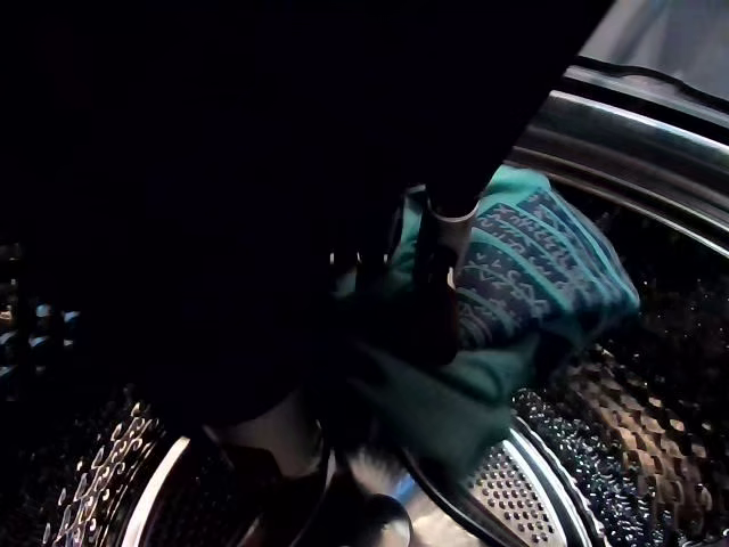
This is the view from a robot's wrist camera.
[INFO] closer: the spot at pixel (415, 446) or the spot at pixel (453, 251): the spot at pixel (453, 251)
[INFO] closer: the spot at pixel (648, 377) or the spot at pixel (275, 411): the spot at pixel (275, 411)
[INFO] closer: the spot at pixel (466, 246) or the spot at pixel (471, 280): the spot at pixel (466, 246)
